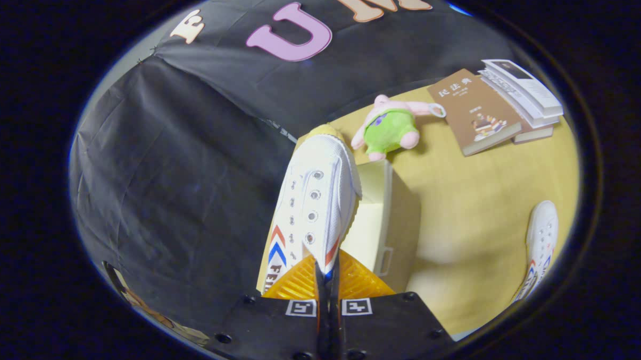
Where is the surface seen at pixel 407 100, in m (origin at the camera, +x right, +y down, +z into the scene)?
(0.286, -0.311, 0.478)

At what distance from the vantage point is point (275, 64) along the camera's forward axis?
1.908 feet

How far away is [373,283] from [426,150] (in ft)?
1.258

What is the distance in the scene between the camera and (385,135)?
354 mm

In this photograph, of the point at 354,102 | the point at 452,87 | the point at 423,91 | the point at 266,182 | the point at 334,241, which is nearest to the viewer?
the point at 334,241

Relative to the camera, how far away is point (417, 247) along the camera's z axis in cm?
27.8

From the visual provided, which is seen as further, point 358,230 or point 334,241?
point 358,230

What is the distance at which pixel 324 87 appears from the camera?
0.672 metres

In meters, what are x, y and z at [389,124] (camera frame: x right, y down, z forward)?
(0.148, -0.140, 0.340)

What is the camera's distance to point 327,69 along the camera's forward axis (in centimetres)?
58.5

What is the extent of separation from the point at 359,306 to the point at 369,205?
345mm

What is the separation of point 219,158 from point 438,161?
31.94 inches

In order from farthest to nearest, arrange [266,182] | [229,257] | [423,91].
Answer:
[266,182] > [229,257] > [423,91]

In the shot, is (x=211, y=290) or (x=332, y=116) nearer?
(x=211, y=290)

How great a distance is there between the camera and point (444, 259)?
226 millimetres

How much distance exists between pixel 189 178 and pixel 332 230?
72.1 cm

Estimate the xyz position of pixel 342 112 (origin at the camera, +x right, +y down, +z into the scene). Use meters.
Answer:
(0.104, -0.374, 0.782)

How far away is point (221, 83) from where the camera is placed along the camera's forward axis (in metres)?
0.664

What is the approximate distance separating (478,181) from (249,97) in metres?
0.983

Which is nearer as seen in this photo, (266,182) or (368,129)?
(368,129)

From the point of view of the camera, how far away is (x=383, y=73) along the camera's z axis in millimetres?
542

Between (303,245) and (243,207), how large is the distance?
2.265 ft

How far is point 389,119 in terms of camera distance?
0.338 metres
